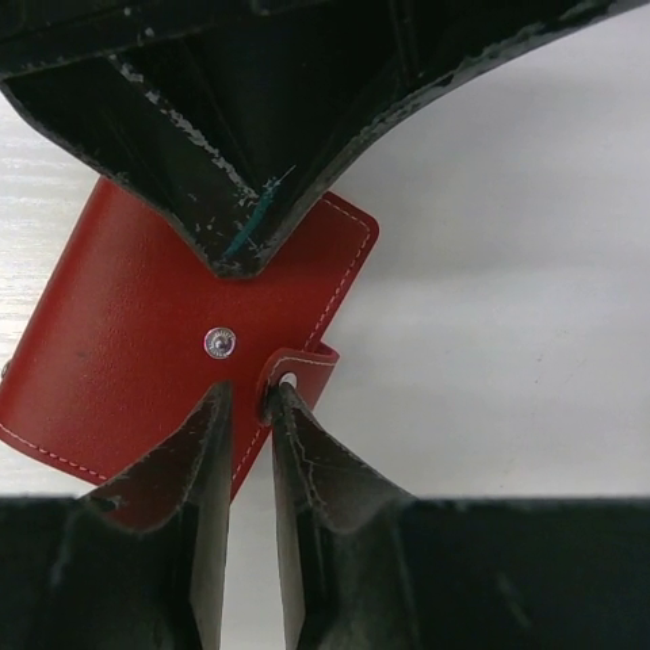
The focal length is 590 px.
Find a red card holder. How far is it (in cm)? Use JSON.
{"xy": [110, 373], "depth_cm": 16.1}
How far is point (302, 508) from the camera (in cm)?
7.3
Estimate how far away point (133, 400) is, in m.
0.163
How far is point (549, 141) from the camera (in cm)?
19.1
